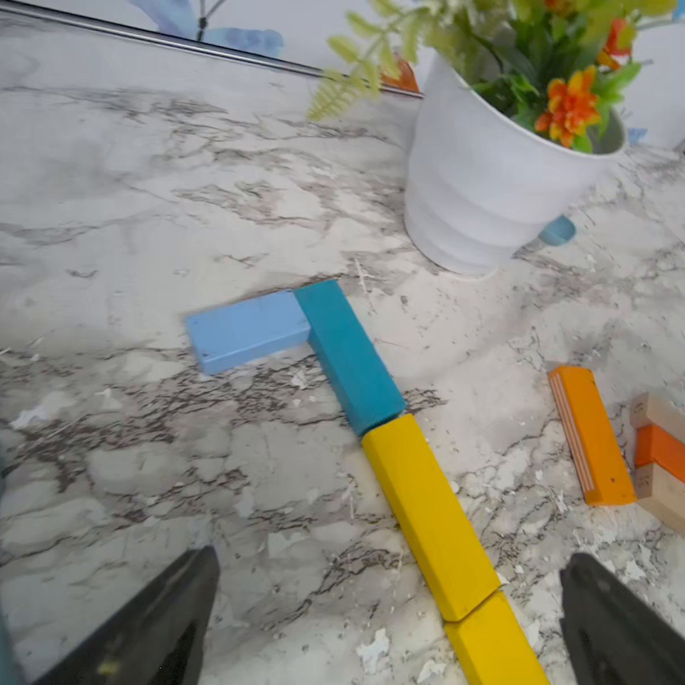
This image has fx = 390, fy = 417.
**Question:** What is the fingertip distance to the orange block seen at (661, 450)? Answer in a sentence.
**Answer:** The separation between the fingertips and the orange block seen at (661, 450) measures 25.1 cm.

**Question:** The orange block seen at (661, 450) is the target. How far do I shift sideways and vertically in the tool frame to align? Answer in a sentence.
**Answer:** Aligning the claw with the orange block seen at (661, 450) in gripper coordinates takes 18.8 cm right and 8.7 cm down.

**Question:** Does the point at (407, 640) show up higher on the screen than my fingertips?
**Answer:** No.

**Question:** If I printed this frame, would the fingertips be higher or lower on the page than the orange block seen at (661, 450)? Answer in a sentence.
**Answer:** The fingertips are lower in the frame.

